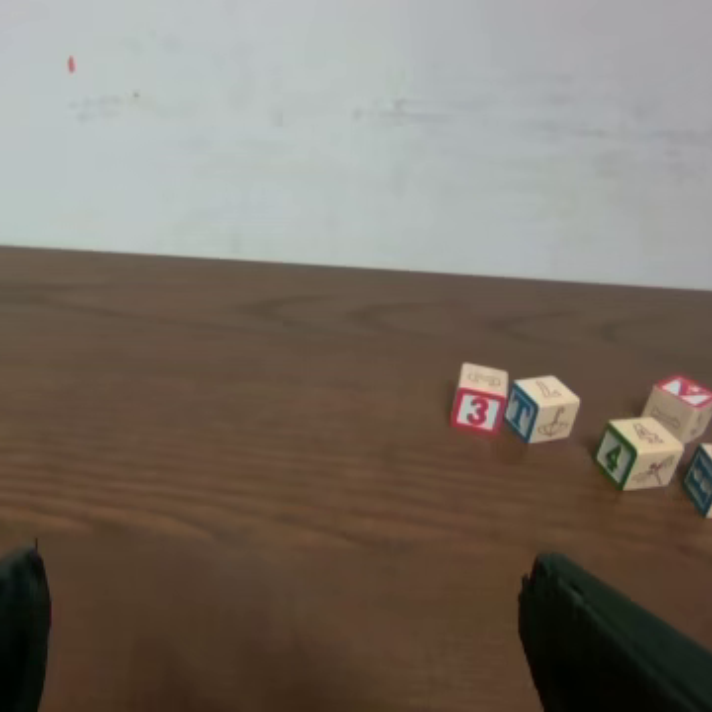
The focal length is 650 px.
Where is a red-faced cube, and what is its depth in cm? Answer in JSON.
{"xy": [685, 406], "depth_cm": 39.7}
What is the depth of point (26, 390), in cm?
42.5
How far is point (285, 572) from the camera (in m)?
0.302
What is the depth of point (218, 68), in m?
0.544
